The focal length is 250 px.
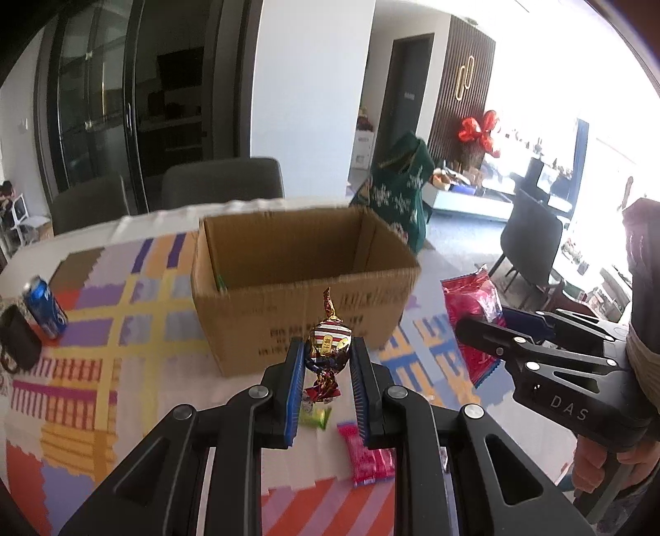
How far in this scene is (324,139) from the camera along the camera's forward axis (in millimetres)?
1283

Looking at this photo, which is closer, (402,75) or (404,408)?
(404,408)

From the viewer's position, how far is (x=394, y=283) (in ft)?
0.823

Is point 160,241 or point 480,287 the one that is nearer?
point 480,287

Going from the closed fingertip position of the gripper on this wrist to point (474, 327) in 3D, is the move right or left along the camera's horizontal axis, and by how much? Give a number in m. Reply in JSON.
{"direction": "right", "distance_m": 0.092}

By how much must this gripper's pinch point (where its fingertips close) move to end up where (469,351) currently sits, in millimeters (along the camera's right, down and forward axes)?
(96, 13, 16)

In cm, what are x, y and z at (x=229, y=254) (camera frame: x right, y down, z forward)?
(-13.5, -3.6, 33.1)

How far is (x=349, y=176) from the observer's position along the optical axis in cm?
313.5

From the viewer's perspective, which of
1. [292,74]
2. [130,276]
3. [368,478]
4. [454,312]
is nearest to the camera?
[454,312]

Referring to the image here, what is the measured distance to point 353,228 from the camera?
1.205 ft

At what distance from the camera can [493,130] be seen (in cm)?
199.0

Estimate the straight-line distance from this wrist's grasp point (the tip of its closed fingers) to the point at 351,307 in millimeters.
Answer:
129

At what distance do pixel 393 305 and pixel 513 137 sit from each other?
3378mm

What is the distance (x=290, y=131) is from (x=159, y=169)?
251.4 centimetres

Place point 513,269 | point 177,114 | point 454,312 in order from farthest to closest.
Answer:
1. point 177,114
2. point 513,269
3. point 454,312

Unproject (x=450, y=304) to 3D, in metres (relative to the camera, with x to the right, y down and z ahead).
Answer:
(0.087, 0.017, 0.163)

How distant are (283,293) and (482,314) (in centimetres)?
15.7

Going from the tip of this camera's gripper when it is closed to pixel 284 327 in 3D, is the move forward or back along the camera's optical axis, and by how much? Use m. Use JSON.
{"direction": "forward", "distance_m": 0.115}

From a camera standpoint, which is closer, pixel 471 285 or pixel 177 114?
pixel 471 285

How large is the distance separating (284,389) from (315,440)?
21.8 cm

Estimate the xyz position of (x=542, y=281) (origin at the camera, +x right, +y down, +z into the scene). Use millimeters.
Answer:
(1171, 5, 1009)

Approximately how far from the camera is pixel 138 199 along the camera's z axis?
1217 mm

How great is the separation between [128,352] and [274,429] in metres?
0.355

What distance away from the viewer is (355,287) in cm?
23.7

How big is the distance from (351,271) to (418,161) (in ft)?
0.810

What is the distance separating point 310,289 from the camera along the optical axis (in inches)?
8.70

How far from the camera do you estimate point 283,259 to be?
367mm
